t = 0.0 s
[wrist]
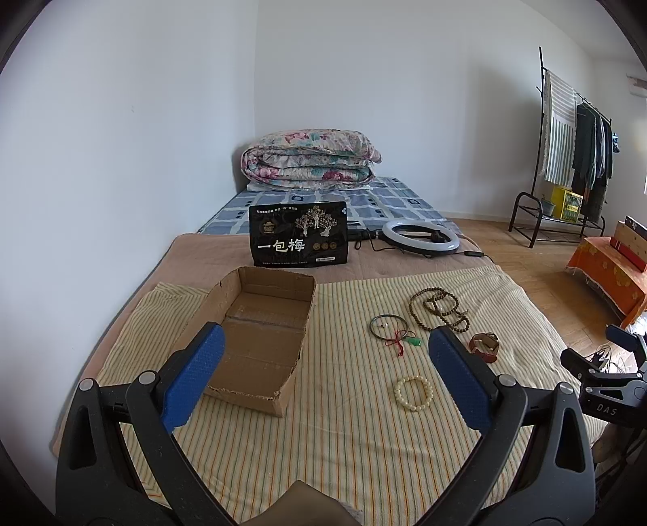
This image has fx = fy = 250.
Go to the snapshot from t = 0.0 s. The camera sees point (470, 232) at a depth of 166 centimeters.
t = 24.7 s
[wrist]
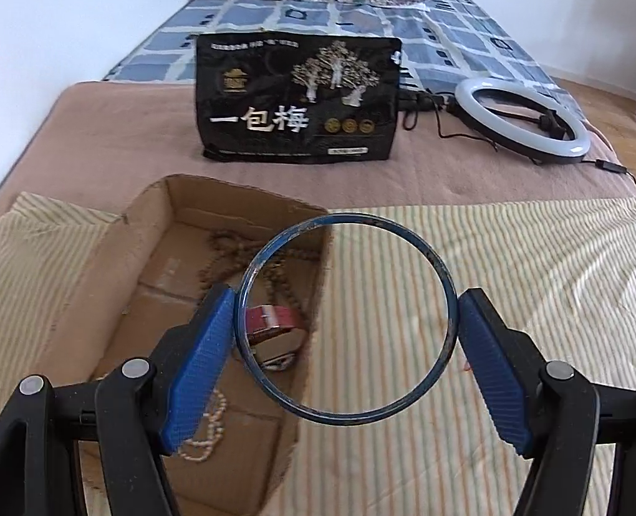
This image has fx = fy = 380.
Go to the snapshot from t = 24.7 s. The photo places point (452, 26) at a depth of 92 centimeters.
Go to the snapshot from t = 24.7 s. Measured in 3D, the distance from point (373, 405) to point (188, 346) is 22 centimeters.
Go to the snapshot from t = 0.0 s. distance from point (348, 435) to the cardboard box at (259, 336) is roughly 22 centimeters
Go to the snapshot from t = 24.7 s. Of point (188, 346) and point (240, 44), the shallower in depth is point (188, 346).
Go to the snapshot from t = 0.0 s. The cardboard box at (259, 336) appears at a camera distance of 40 centimeters.
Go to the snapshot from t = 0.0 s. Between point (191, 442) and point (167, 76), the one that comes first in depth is point (191, 442).
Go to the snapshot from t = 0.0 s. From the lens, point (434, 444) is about 23 centimeters away.
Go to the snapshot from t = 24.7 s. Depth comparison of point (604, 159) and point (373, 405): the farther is point (604, 159).
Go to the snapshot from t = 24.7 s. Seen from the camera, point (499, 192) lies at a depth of 44 centimeters.
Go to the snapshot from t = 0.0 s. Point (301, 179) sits 127 centimeters from the camera.
